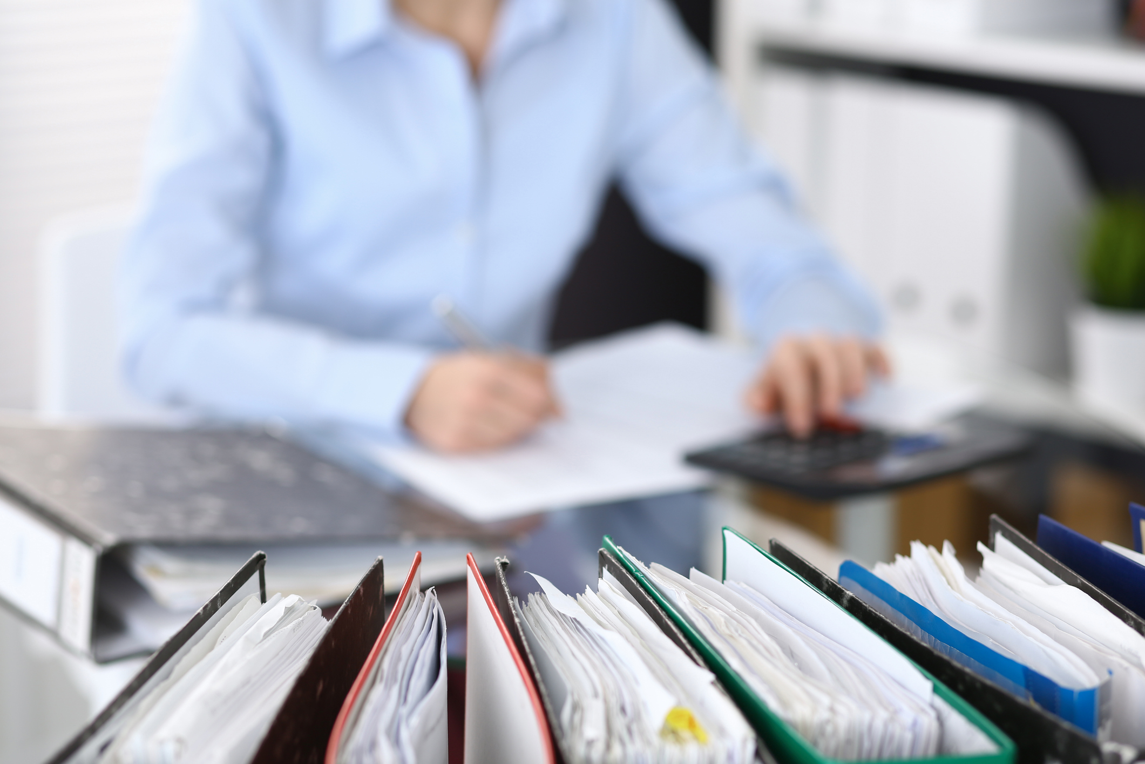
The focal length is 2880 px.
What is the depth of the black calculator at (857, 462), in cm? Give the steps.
Edges: (686, 460), (1030, 438)
Actual span ≈ 26.3 cm
Span in the image = √((1030 - 686)² + (460 - 438)²) = 345 px
Distance from the camera = focal length × actual span / span in the image = 2880 × 26.3 / 345 = 219.5 cm
